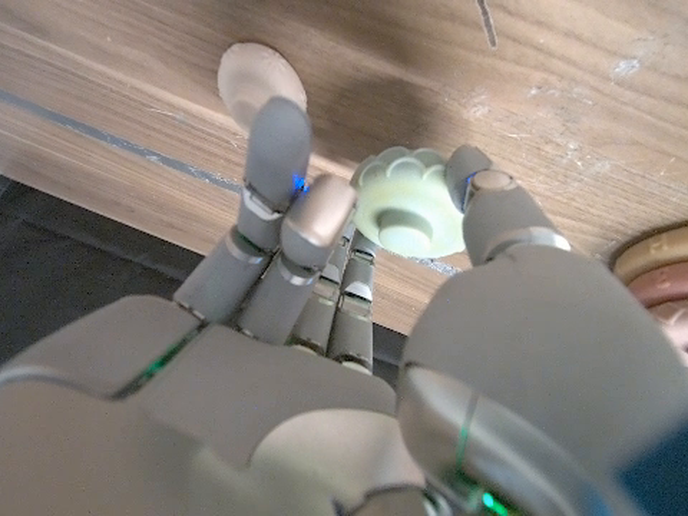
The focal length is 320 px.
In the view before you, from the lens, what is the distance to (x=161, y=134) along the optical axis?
262 millimetres

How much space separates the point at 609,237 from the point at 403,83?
0.516ft

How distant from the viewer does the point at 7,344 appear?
0.428 m

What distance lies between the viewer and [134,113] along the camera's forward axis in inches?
9.85

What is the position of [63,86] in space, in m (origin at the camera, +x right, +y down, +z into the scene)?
(-0.222, -0.125, 0.249)

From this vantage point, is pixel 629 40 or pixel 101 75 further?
pixel 101 75

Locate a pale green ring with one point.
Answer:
(412, 205)

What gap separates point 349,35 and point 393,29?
2.1 centimetres

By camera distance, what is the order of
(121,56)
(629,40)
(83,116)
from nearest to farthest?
1. (629,40)
2. (121,56)
3. (83,116)

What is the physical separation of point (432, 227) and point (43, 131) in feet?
1.352

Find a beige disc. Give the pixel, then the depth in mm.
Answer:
(258, 76), 164 mm

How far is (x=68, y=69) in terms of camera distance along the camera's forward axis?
9.04 inches

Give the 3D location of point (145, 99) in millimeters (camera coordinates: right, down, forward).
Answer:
(-144, -106, 230)

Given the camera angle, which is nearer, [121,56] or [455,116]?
[455,116]

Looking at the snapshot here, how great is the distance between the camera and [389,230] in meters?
0.138

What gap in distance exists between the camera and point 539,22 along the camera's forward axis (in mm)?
124

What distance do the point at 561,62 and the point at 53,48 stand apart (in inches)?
11.87

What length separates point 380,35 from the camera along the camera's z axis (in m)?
0.145

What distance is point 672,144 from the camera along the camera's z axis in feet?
0.481
